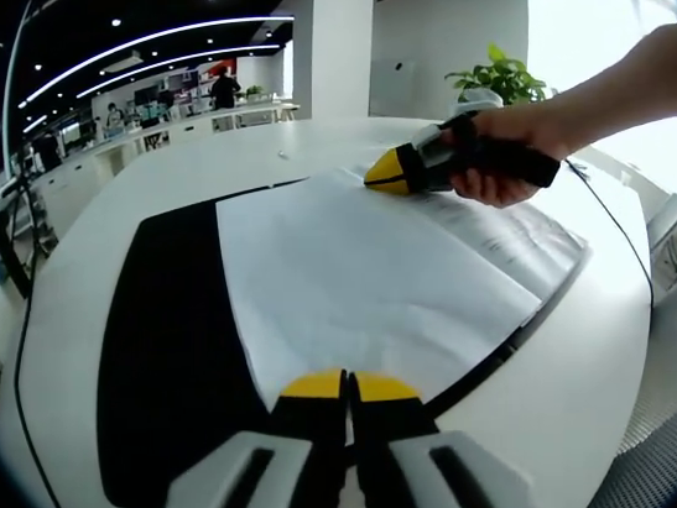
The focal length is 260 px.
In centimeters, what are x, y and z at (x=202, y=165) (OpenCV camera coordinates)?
(-28.0, -18.1, 46.0)

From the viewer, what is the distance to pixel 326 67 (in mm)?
2246

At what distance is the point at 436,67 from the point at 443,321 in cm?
329.6

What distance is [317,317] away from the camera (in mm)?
152

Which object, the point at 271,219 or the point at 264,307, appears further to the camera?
the point at 271,219

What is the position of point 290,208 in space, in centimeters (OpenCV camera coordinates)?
(-5.1, -4.8, 27.0)

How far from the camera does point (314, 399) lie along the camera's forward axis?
3.21 inches

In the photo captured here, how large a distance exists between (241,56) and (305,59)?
169.68 inches

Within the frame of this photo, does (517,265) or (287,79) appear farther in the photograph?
(287,79)

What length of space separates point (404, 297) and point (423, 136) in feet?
0.559

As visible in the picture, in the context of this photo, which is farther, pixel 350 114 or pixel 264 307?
pixel 350 114

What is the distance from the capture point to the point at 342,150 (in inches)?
19.61

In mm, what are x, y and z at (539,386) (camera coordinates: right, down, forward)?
(115, 78, 103)

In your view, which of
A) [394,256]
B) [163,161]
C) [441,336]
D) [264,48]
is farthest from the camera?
[264,48]

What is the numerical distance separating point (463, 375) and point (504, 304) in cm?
6.3

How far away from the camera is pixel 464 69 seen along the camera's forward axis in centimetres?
202.9

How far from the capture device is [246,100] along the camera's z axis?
379.5 cm

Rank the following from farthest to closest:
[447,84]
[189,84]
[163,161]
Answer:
[189,84] → [447,84] → [163,161]

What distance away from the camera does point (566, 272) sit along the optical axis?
166mm

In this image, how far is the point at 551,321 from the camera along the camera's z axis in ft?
0.457

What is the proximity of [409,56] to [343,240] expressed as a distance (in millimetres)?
3590

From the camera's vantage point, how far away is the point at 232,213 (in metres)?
0.269

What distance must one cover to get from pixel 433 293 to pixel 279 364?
4.12 inches
